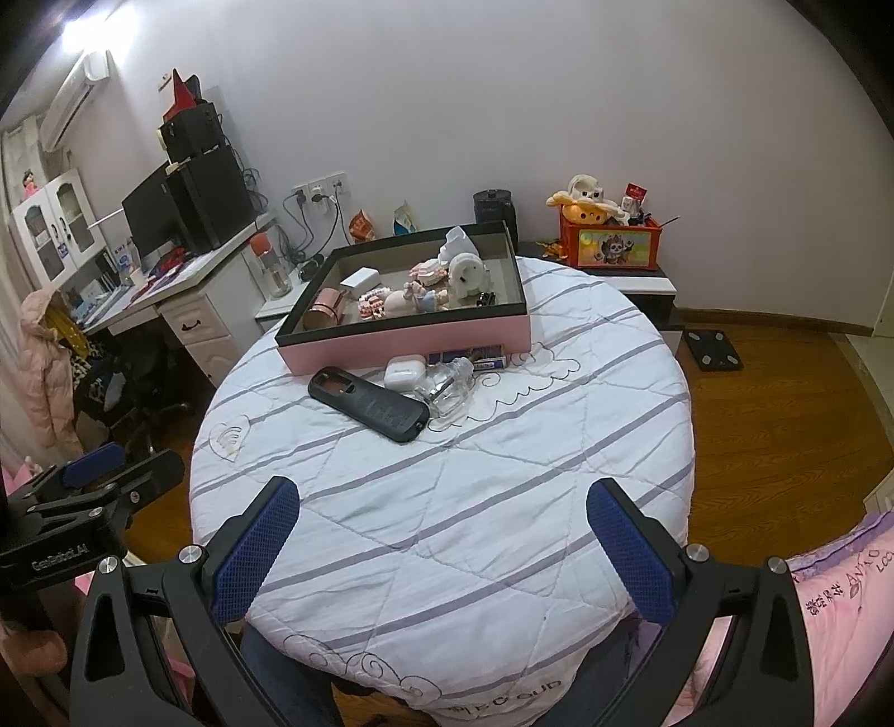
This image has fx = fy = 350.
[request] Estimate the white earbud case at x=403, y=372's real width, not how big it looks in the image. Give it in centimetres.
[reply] I'd say 4.2 centimetres.
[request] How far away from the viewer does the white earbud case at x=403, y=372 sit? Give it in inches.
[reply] That's 13.4 inches.
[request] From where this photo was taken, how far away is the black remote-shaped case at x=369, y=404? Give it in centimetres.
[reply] Around 32.9 centimetres.
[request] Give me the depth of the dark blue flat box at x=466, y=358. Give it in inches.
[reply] That's 13.5 inches.
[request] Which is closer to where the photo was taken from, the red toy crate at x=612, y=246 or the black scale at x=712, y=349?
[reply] Looks like the red toy crate.
